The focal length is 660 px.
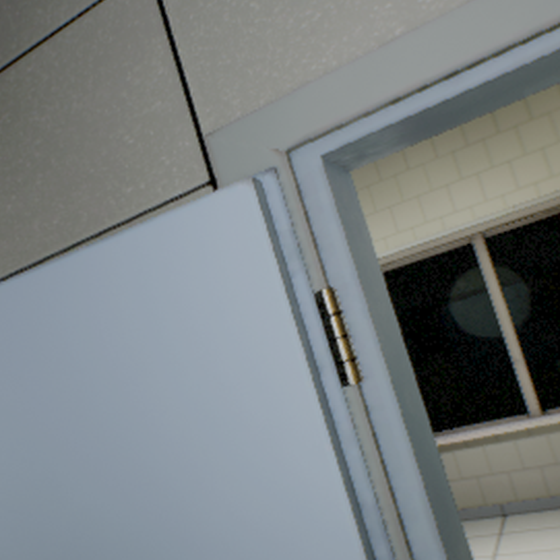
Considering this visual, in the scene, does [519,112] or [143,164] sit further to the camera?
[519,112]

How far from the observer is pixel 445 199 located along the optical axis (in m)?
6.15

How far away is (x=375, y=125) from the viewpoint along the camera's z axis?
125cm

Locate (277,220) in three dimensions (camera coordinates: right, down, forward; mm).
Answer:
(-15, -109, 1276)

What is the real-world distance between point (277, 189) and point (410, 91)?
10.8 inches

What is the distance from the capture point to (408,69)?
3.98 ft

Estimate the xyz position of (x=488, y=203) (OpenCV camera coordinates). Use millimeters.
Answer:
(1681, -613, 6033)

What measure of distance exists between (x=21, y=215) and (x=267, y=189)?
2.18 ft

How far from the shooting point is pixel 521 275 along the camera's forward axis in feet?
20.0

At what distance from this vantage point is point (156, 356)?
127 cm

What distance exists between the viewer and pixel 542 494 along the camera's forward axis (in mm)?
5822

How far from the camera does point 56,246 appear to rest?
152 centimetres

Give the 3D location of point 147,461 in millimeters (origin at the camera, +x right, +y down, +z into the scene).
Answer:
(-267, 363, 1264)

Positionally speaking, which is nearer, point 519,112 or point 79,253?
point 79,253

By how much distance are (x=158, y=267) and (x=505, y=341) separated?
5.28 meters

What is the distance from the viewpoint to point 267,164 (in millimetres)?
1301

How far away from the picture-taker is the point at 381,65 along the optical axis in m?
1.23

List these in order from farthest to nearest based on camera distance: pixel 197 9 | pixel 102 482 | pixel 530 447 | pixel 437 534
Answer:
pixel 530 447
pixel 197 9
pixel 102 482
pixel 437 534

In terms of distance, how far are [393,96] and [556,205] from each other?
506 cm

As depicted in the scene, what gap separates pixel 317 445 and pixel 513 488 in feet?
17.4

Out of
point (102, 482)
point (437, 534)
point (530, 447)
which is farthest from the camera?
point (530, 447)

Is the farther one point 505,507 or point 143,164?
point 505,507

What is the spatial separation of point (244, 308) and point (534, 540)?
15.5 feet
